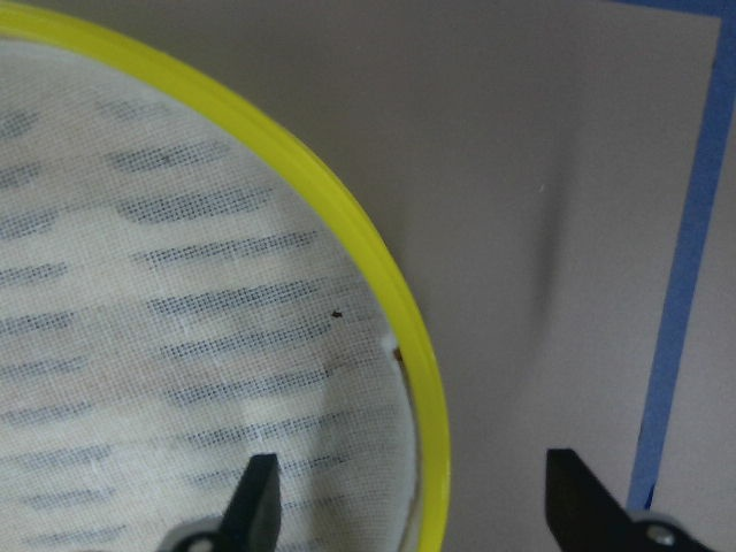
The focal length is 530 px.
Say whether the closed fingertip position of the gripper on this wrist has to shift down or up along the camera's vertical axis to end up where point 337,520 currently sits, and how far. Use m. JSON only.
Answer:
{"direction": "down", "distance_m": 0.020}

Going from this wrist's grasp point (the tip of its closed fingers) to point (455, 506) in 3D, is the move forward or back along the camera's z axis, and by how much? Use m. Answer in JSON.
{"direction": "forward", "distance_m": 0.032}

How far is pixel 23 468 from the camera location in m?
0.161

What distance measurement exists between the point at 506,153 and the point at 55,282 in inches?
5.57

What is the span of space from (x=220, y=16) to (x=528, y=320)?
13.8 centimetres

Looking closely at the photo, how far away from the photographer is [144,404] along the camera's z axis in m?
0.161

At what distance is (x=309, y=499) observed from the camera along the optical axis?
169 millimetres

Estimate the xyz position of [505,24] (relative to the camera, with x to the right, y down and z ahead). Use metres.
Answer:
(0.040, -0.077, 0.165)

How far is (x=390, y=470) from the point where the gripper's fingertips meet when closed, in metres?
0.011

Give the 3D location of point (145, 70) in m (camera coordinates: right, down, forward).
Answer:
(-0.055, -0.049, 0.128)

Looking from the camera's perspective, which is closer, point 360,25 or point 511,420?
point 360,25

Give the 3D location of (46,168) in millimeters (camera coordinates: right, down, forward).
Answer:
(-91, -29, 147)

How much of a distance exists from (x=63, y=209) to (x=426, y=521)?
0.471 feet

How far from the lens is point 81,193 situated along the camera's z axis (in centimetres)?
14.9

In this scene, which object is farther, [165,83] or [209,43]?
[209,43]

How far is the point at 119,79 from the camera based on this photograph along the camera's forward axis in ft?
0.466

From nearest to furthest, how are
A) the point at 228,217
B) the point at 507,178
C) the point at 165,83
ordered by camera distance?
the point at 165,83, the point at 228,217, the point at 507,178

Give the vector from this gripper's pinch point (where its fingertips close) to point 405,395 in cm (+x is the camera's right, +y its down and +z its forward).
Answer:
(-0.2, -2.3, 0.3)

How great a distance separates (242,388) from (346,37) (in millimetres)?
112

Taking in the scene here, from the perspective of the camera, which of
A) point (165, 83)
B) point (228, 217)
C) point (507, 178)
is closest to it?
point (165, 83)

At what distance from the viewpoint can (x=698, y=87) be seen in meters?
0.170

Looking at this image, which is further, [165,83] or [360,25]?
[360,25]

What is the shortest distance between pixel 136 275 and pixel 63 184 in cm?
3.2

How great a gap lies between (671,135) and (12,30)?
0.621 ft

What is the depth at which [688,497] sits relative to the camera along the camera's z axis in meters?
0.196

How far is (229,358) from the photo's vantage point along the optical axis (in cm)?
15.9

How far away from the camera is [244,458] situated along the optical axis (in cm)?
16.5
